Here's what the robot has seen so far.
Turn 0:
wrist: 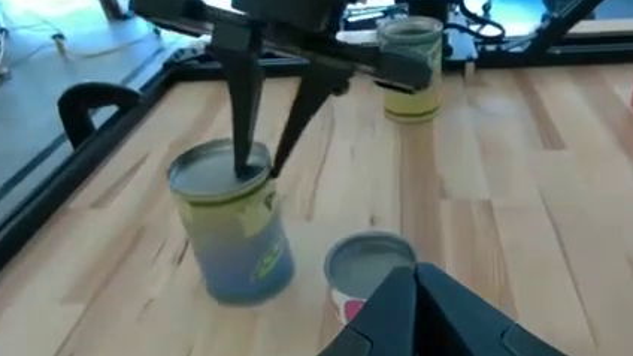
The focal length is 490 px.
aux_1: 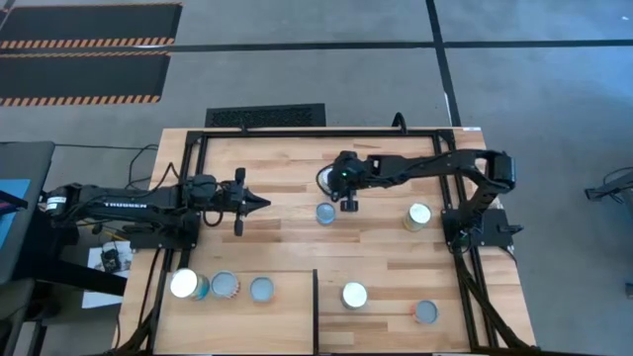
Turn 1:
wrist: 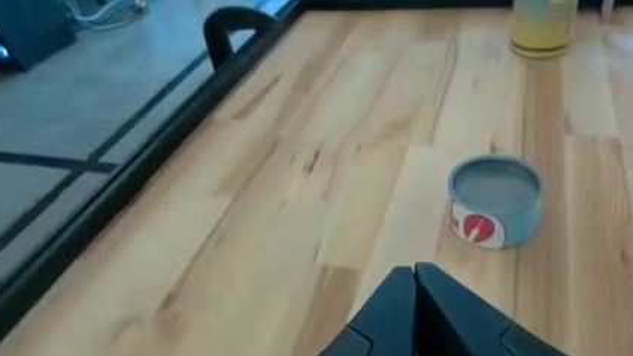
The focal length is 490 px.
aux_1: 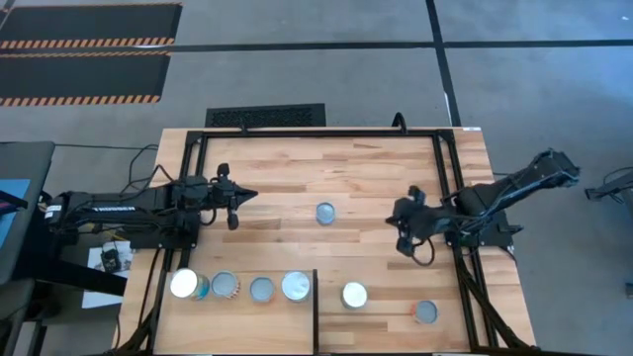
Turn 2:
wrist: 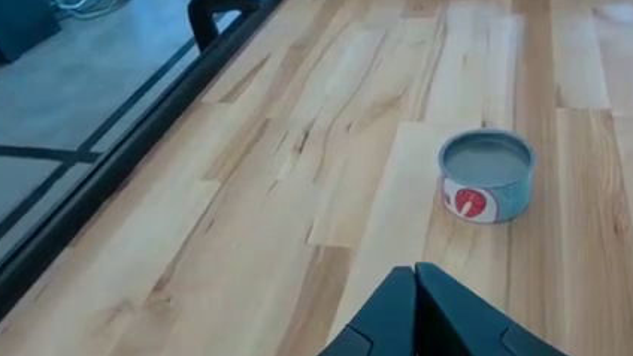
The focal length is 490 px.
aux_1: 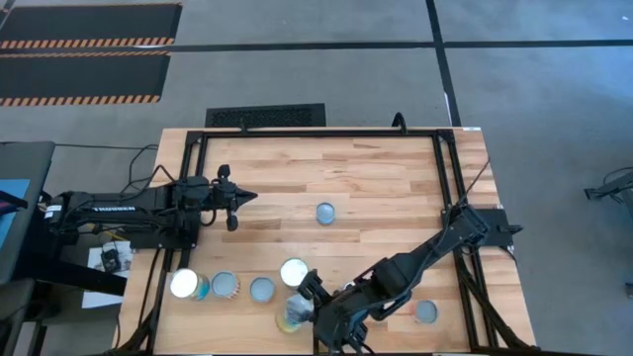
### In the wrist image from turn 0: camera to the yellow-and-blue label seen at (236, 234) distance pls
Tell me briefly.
Somewhere near 311 mm.

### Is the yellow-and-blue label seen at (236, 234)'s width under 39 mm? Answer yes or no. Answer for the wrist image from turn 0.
No.

